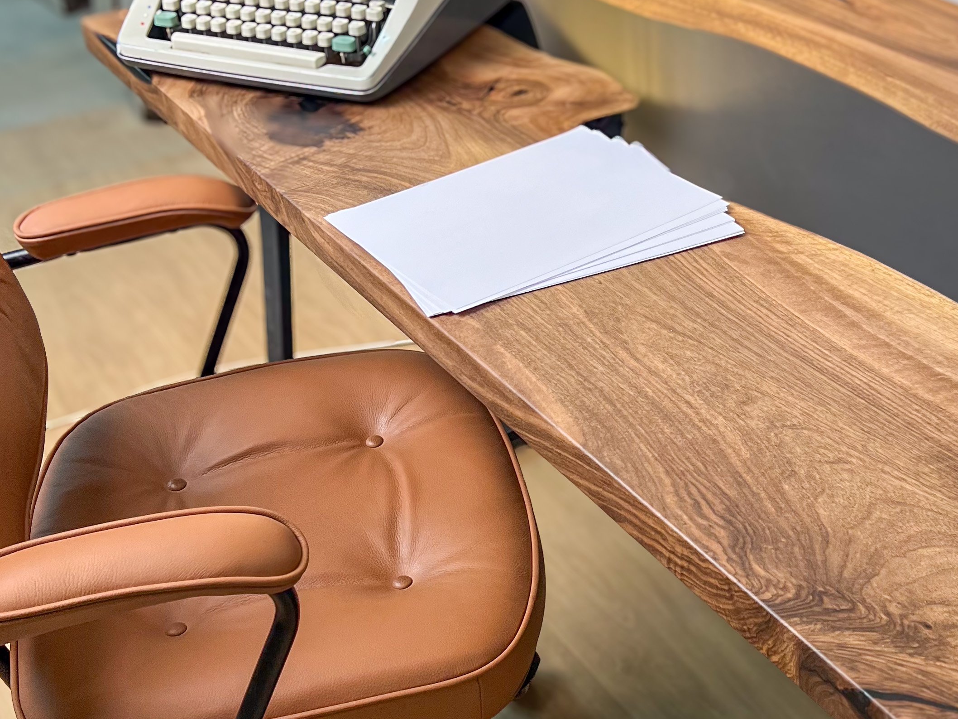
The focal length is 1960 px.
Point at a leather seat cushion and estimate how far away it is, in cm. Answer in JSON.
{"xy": [359, 592], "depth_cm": 180.0}
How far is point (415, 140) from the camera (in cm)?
203.8
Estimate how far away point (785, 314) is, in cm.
177.3
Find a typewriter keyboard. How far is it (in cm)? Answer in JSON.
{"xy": [273, 12], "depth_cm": 214.9}
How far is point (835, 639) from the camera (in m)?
1.47
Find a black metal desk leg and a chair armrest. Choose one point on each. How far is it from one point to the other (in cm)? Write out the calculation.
Black metal desk leg: at (277, 288), depth ≈ 243.7 cm
Chair armrest: at (129, 214), depth ≈ 199.5 cm
Difference across the image ≈ 9.2 cm
Depth difference = 243.7 - 199.5 = 44.2 cm
Straight-line distance = √(difference across the image² + depth difference²) = √(9.2² + 44.2²) = 45.1 cm
